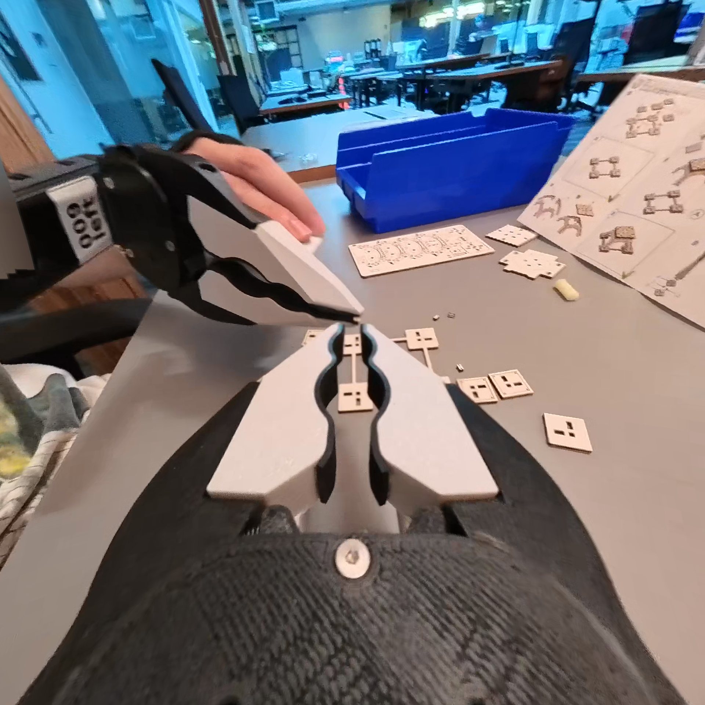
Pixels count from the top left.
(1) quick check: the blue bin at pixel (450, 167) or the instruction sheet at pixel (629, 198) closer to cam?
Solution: The instruction sheet.
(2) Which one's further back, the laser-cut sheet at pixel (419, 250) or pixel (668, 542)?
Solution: The laser-cut sheet at pixel (419, 250).
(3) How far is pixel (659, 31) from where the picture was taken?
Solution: 2891mm.
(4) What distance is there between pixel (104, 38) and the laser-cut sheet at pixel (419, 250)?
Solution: 5740mm.
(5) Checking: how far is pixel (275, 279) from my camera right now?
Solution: 152mm.
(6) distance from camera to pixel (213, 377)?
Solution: 256mm.
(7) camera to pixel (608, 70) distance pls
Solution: 1584mm.
